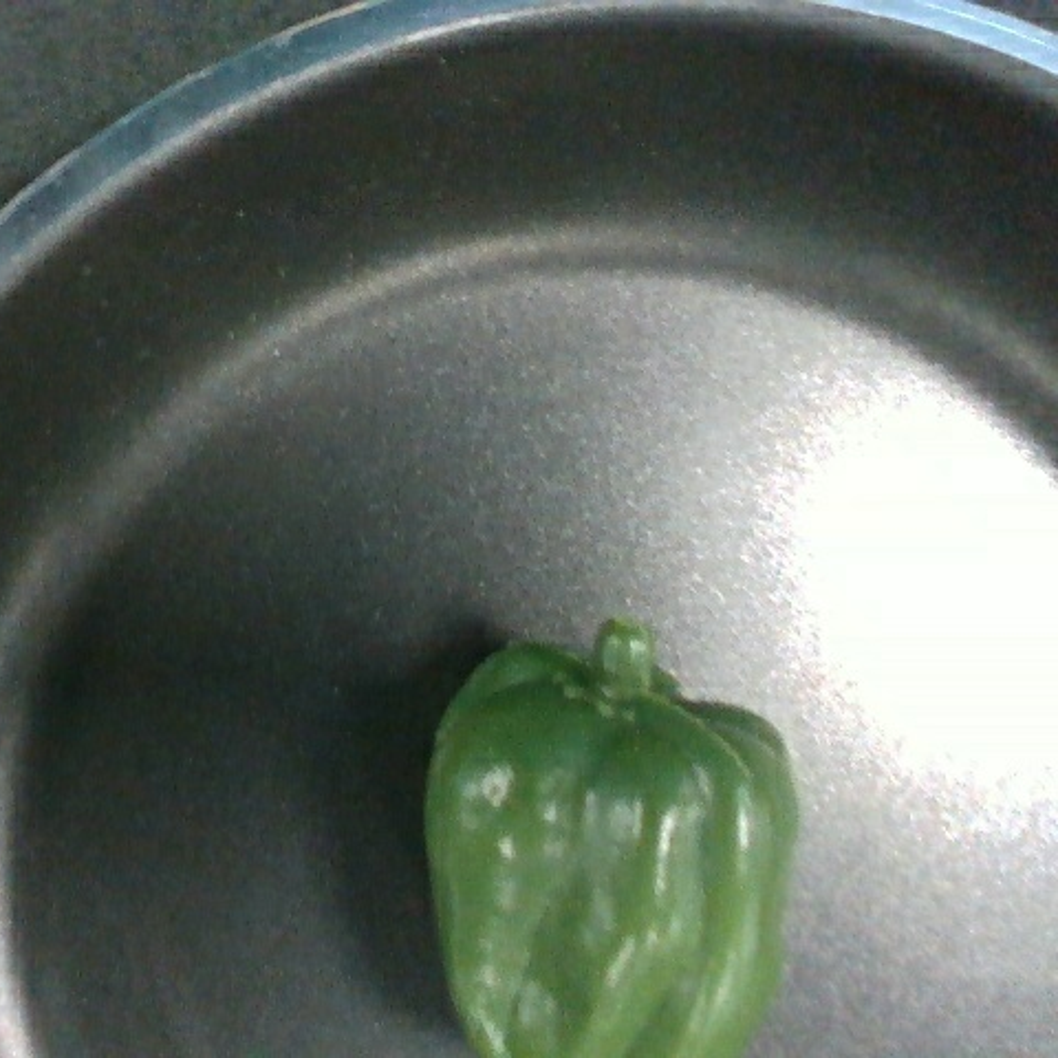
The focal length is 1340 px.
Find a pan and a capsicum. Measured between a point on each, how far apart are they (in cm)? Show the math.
Pan: at (468, 325), depth ≈ 19.7 cm
Capsicum: at (613, 816), depth ≈ 15.5 cm
Offset in the image plane ≈ 6.5 cm
Depth offset = 19.7 - 15.5 = 4.2 cm
Distance = √(offset in the image plane² + depth offset²) = √(6.5² + 4.2²) = 7.7 cm
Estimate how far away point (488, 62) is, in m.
0.168
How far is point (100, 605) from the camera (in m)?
0.198
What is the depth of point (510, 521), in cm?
19.8
